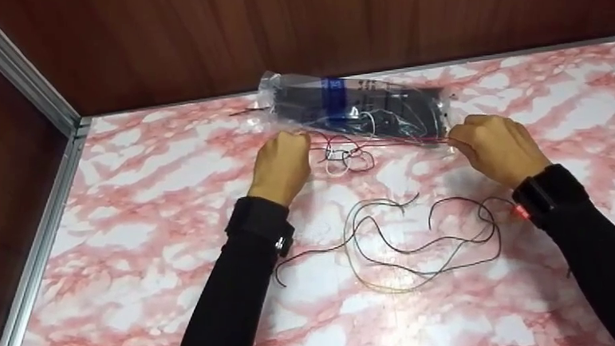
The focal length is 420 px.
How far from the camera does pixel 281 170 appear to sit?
0.574m

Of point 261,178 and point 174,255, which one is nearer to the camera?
point 261,178

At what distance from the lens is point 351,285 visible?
60.6 centimetres

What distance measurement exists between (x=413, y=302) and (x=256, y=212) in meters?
0.252

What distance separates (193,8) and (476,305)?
0.651m

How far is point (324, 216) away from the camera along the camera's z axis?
0.671 metres

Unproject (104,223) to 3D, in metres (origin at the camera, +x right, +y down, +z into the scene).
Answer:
(-0.339, 0.084, 0.737)

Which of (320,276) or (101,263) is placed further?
(101,263)

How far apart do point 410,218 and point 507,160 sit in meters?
0.184

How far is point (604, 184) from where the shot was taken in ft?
2.043

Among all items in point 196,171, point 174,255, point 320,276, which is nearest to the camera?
point 320,276

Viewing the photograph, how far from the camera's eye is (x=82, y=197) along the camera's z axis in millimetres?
775

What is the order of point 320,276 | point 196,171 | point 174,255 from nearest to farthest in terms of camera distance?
point 320,276 → point 174,255 → point 196,171

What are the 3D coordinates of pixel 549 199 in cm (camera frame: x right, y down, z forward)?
(28.3, 3.0, 47.2)

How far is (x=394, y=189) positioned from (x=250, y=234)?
270mm

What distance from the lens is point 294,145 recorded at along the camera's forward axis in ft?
1.917

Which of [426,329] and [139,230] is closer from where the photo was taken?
[426,329]

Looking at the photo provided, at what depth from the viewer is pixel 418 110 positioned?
0.705m

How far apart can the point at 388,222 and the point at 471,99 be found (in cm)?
29.8

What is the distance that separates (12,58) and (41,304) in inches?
16.63

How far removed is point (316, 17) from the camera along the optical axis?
0.756 meters

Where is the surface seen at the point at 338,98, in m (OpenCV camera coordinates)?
(0.056, -0.133, 0.745)

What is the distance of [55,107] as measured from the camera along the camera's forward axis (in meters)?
0.868
